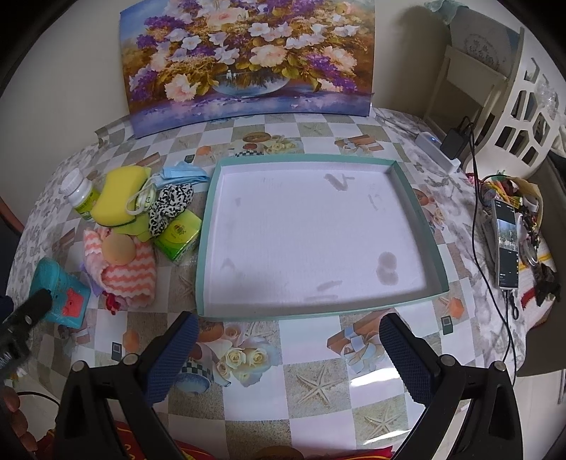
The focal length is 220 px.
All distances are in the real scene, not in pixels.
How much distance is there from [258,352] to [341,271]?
130 mm

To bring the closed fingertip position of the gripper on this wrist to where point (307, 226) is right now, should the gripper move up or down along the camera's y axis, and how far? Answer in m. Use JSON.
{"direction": "up", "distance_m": 0.066}

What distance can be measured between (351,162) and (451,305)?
0.26 m

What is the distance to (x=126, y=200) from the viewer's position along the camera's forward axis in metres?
0.23

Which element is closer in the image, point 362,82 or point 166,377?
point 166,377

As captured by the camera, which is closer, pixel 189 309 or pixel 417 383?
pixel 417 383

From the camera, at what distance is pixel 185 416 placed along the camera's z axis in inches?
6.36

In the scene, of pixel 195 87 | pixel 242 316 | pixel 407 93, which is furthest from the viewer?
pixel 407 93

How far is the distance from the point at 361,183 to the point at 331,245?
126 millimetres

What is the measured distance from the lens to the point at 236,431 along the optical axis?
15.8 cm

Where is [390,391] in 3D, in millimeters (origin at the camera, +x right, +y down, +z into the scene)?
(112, 155, 179)

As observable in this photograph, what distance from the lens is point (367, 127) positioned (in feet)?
1.31

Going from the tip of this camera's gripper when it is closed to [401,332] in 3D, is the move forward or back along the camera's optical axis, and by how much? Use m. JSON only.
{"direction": "back", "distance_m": 0.047}

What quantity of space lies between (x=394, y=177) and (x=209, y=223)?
29.6cm

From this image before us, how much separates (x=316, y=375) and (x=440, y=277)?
19.3cm

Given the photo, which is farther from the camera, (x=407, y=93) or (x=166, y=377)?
(x=407, y=93)

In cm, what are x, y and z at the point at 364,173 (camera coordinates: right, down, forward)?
(12.8, -12.4, 32.7)

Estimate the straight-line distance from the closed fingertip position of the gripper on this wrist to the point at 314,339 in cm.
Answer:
10.6

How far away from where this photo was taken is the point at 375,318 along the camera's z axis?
8.76 inches

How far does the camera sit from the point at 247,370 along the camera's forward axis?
0.643 feet

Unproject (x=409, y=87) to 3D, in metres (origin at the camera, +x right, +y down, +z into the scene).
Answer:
(0.355, -0.467, 0.423)

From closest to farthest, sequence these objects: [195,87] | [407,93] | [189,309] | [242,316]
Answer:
1. [242,316]
2. [189,309]
3. [195,87]
4. [407,93]

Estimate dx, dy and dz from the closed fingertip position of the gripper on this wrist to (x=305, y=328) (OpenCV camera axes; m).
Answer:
(0.018, 0.047, 0.090)

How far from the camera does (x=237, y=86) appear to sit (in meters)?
0.36

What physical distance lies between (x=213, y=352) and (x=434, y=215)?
37.1 centimetres

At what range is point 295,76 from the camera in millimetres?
357

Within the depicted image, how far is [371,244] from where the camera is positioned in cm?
26.5
